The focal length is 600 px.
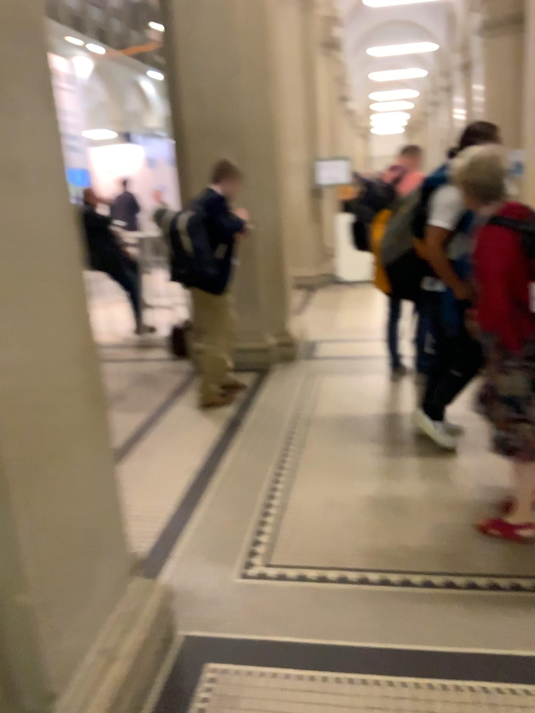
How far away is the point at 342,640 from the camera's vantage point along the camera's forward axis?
6.67ft

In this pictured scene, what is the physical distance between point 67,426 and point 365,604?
50.8 inches

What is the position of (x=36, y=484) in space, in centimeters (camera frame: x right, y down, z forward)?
(-56, 32, 146)

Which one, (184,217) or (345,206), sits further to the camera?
(345,206)

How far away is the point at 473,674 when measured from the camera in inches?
73.8

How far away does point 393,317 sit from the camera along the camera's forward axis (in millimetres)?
4551

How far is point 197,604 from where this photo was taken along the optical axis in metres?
2.25

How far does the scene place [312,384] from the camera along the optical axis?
4.64 metres

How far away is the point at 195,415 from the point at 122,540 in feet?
7.35

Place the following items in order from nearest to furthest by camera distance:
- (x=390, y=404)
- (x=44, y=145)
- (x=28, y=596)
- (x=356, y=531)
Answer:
(x=28, y=596) < (x=44, y=145) < (x=356, y=531) < (x=390, y=404)

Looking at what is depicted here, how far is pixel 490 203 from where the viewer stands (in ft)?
7.36

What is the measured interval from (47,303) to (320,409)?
2.82 m

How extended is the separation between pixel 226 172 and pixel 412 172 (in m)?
1.27

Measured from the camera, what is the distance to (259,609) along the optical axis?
7.25 ft

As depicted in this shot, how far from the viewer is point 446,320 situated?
3.34 m

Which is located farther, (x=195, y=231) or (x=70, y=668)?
(x=195, y=231)

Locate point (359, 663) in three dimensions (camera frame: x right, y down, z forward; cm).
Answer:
(29, 99, 194)

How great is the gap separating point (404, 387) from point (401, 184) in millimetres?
1443

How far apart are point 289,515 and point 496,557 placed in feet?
3.00

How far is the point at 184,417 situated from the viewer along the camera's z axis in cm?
418

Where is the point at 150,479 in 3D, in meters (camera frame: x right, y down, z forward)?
(-0.64, 0.68, 3.29)

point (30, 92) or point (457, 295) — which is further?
point (457, 295)

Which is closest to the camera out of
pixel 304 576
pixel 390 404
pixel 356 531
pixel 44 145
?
pixel 44 145
